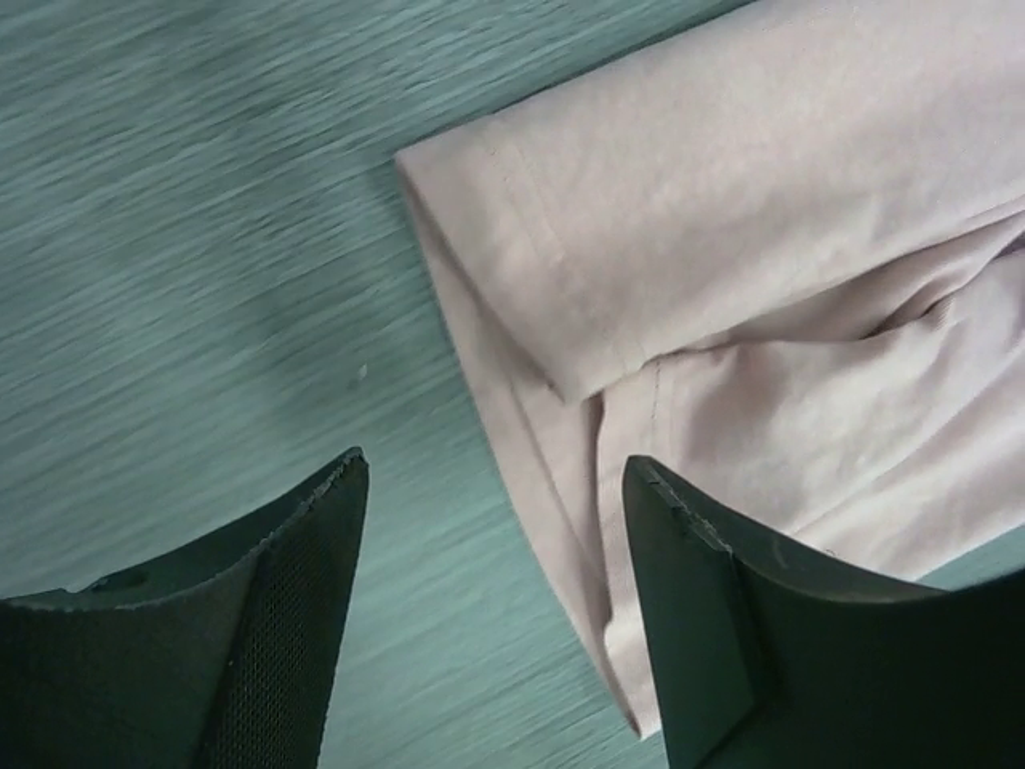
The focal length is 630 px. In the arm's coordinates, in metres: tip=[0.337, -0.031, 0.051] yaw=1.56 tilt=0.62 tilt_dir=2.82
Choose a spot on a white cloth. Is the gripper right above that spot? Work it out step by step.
White cloth: pixel (724, 257)
Spot straight below the gripper: (472, 412)
Error right in the picture ≈ 0.071 m
Error up in the picture ≈ 0.045 m
Picture right, in the arm's axes = (cos(yaw), sin(yaw)) = (cos(1.56), sin(1.56)) = (0.011, 1.000)
Picture up, in the arm's axes = (-sin(yaw), cos(yaw)) = (-1.000, 0.011)
Move = error right · picture right + error up · picture up = 0.071 · (0.011, 1.000) + 0.045 · (-1.000, 0.011) = (-0.044, 0.071) m
Target = tip + move = (0.337, -0.031) + (-0.044, 0.071) = (0.293, 0.040) m
Length of the move = √((-0.044)² + 0.071²) = 0.084 m
Lined up (within 0.02 m)? 0.084 ≥ 0.02, so no
